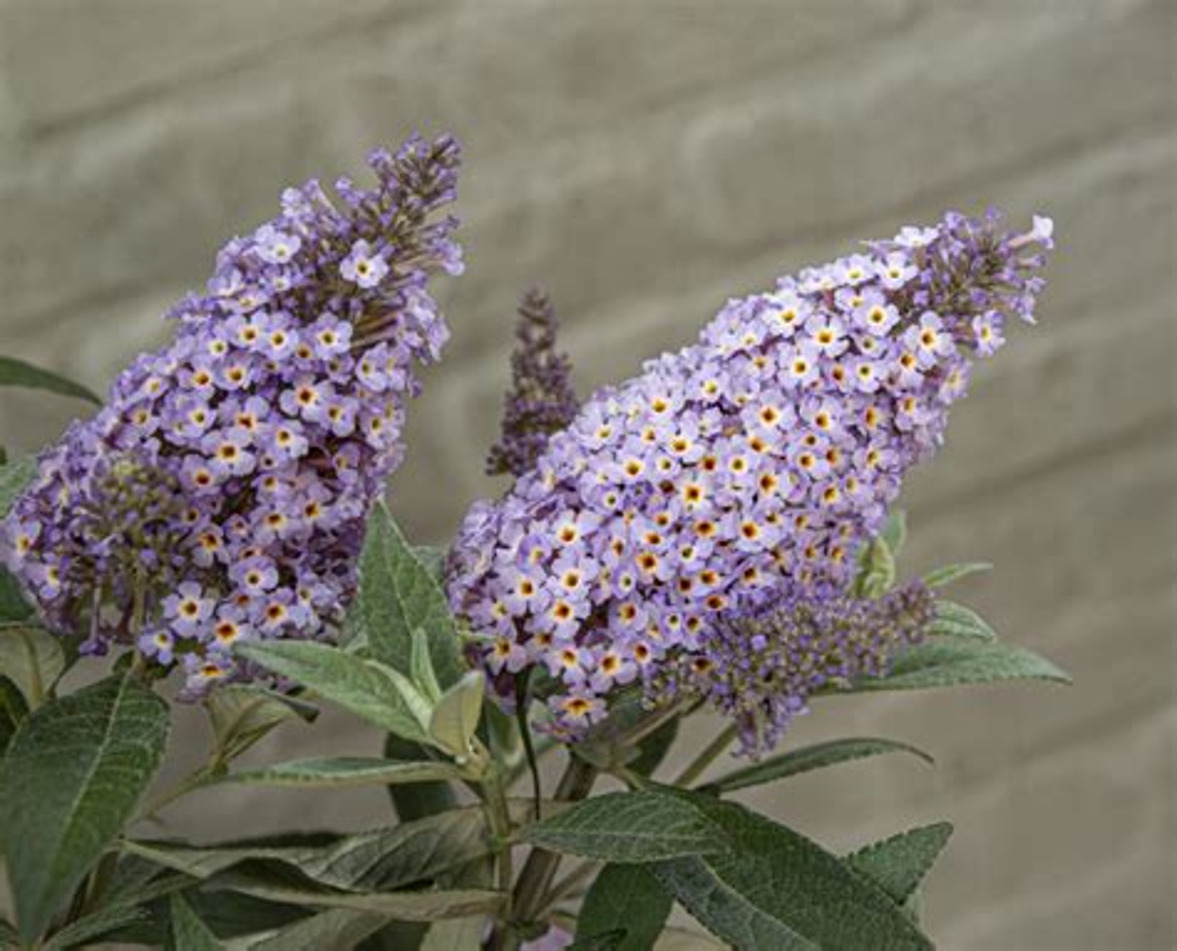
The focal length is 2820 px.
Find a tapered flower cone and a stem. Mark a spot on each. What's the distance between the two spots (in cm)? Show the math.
Tapered flower cone: at (741, 482), depth: about 56.8 cm
Stem: at (500, 823), depth: about 60.8 cm
Gap in the image plane: about 8.9 cm
Depth gap = 60.8 - 56.8 = 4.0 cm
Straight-line distance = sqrt(gap in the image plane^2 + depth gap^2) = sqrt(8.9^2 + 4.0^2) = 9.8 cm
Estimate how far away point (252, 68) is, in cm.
77.9
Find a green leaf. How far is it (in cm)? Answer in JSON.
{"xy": [348, 852], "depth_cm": 60.0}
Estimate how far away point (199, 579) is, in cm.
57.0
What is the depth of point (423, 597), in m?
0.581
